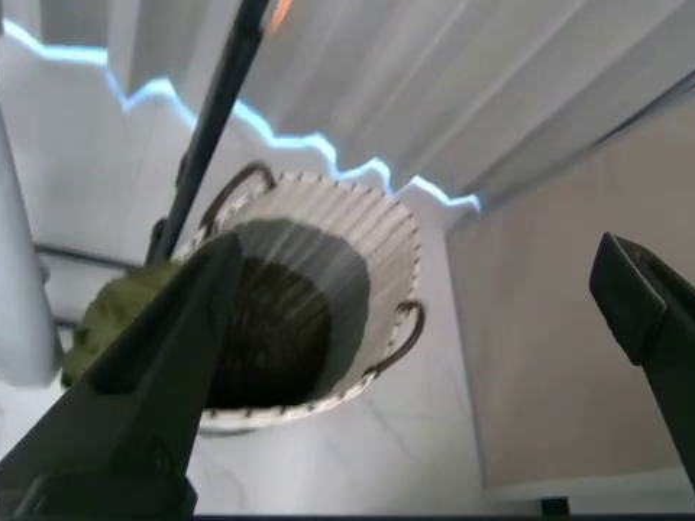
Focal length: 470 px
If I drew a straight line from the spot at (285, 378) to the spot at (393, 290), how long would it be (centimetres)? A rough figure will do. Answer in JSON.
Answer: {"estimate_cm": 38}
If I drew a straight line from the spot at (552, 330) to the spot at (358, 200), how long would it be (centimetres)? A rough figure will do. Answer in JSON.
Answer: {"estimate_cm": 64}
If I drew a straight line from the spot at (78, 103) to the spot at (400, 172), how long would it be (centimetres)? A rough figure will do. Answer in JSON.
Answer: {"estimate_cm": 87}
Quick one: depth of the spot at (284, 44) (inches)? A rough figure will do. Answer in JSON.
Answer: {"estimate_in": 43}
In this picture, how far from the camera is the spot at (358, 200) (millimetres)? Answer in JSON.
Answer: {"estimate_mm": 840}
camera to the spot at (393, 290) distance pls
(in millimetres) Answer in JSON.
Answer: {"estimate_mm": 815}
